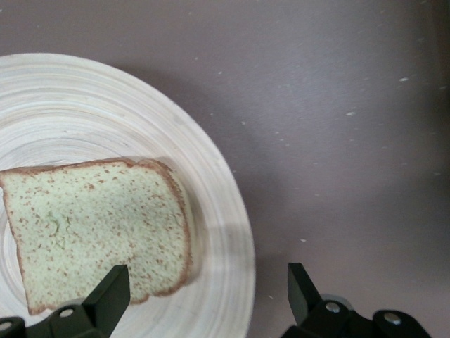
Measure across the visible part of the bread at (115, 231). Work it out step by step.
Physical span ≈ 13.3 cm
Opposite edges: (15, 242), (189, 224)
Span in the image = √((189 − 15)² + (242 − 224)²) = 175 px
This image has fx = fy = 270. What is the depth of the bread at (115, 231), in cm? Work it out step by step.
Depth = focal length × physical span / span in the image = 270 × 13.3 / 175 = 20.5 cm
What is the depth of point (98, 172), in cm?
19.4
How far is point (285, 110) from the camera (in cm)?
21.3
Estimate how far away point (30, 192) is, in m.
0.198
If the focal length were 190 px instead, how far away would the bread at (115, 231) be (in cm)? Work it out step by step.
Depth = focal length × physical span / span in the image = 190 × 13.3 / 175 = 14.4 cm
